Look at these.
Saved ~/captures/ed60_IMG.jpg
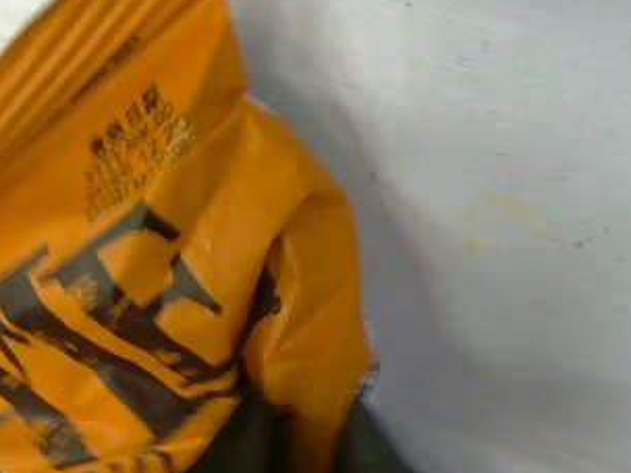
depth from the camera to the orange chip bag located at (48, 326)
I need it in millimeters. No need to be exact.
131 millimetres.
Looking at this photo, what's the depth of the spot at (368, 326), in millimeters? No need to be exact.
146 millimetres.
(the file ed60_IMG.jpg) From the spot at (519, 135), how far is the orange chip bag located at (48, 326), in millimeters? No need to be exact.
80 millimetres.
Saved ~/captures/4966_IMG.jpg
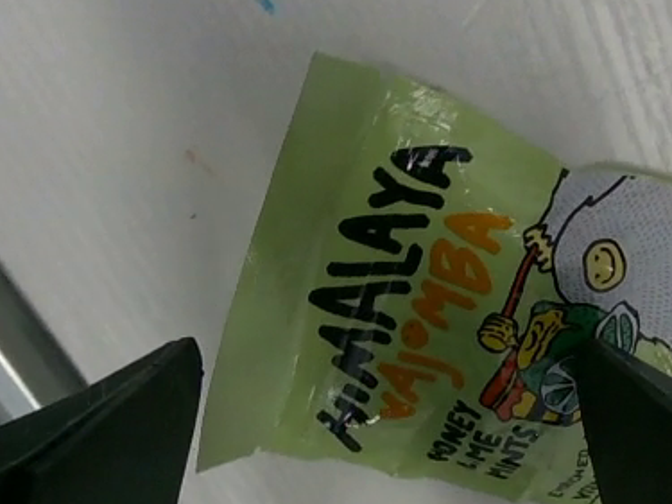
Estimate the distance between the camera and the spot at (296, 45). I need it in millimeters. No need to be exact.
139 millimetres.
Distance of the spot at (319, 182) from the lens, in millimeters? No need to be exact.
144 millimetres.
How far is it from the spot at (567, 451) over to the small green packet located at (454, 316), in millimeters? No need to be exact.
43 millimetres.
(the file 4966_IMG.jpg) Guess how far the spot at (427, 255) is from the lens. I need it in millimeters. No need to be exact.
143 millimetres.
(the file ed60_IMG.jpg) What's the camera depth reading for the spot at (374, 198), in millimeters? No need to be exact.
137 millimetres.
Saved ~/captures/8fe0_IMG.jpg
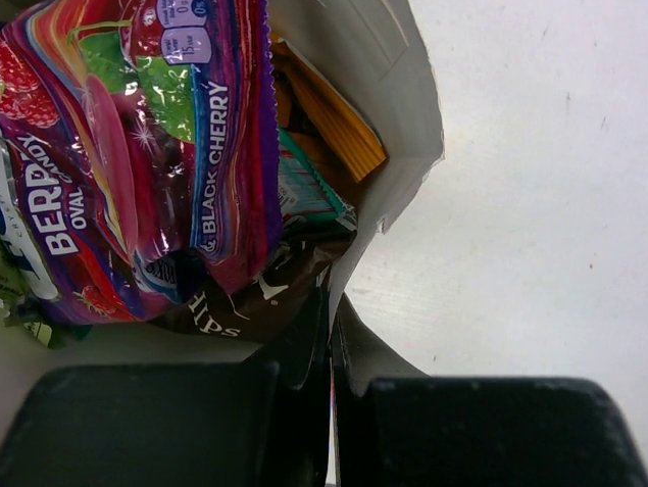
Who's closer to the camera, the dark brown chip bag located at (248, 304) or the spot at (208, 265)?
The spot at (208, 265).
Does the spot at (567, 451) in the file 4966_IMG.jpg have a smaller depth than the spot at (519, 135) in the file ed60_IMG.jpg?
Nope.
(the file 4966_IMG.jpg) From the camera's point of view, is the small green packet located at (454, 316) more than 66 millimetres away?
Yep.
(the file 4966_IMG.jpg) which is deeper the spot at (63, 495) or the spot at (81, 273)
The spot at (81, 273).
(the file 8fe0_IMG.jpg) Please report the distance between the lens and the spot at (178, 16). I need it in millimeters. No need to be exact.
96 millimetres.
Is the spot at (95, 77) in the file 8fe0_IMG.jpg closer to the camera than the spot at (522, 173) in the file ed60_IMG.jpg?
Yep.
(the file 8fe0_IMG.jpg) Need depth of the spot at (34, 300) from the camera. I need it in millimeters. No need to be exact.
157 millimetres.
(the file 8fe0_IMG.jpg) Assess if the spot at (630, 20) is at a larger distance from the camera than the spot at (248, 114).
Yep.
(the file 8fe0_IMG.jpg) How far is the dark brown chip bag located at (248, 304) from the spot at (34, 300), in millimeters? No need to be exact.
82 millimetres.
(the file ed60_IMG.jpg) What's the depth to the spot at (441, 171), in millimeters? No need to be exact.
131 millimetres.
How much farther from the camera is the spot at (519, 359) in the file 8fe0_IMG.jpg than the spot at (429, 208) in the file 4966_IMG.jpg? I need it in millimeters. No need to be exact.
267 millimetres.
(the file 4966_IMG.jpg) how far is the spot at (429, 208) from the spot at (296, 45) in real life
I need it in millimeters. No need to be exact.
41 millimetres.
